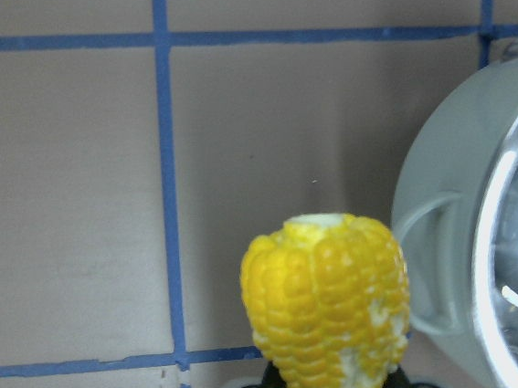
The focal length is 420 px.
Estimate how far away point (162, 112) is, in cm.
32.8
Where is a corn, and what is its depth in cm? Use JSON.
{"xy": [328, 305], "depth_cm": 11.5}
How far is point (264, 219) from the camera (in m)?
0.345
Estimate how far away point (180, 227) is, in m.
0.339
